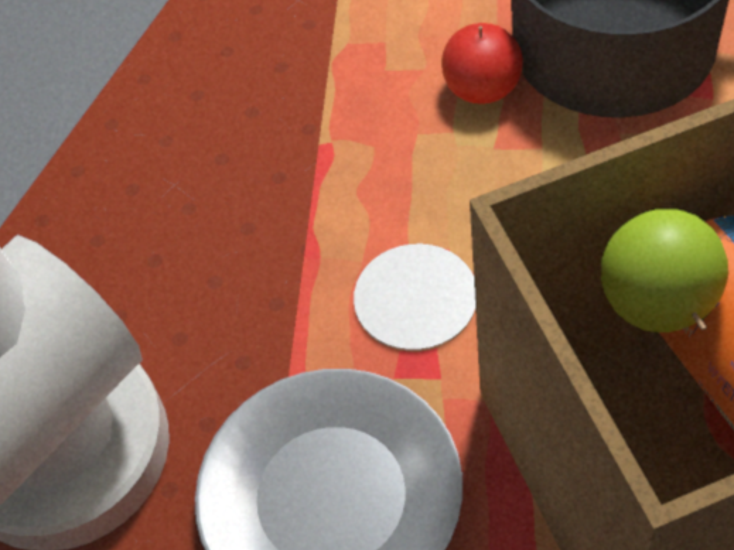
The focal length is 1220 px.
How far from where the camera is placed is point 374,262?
0.891 m

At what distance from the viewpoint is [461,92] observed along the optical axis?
3.090ft

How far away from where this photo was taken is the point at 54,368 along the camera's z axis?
0.700 metres

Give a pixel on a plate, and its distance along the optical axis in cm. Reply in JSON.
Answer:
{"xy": [328, 489], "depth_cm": 79.8}

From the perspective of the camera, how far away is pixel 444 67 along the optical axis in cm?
94.3

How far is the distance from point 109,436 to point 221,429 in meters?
0.073

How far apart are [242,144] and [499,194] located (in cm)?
37.2

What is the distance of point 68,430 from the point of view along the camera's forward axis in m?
0.732

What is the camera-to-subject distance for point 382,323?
0.863 m

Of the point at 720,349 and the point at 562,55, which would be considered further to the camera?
the point at 562,55

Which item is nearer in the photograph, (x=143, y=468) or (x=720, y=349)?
(x=720, y=349)

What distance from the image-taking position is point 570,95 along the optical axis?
0.941 m

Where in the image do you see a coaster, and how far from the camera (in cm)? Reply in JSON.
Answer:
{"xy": [415, 297], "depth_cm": 87.1}

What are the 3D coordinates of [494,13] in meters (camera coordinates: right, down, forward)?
(0.107, -0.220, 1.021)

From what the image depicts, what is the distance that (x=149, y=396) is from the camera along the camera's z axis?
32.05 inches

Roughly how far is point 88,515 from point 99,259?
0.223 m

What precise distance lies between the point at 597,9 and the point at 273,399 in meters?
0.436

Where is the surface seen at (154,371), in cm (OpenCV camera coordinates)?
(-15.0, 6.8, 86.5)
